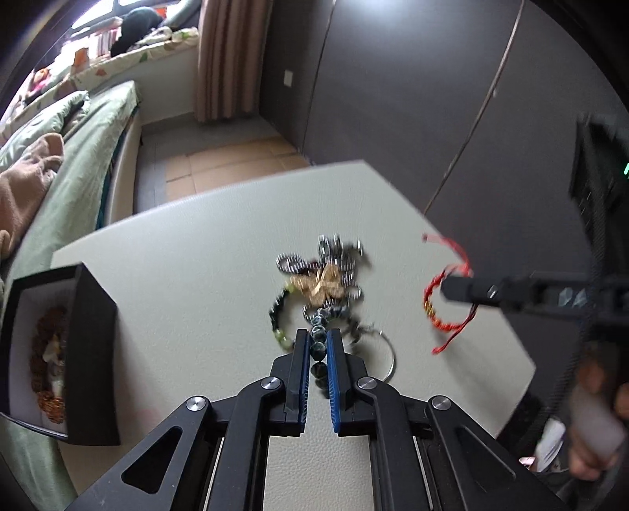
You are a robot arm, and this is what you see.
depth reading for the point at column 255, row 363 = 153 millimeters.
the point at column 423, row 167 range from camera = 590 millimeters.
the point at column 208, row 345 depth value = 153 millimeters.
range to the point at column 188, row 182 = 896 millimeters.
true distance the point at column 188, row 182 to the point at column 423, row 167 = 919 millimeters.
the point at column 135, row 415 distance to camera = 109 millimeters.
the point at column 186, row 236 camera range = 201 millimeters.
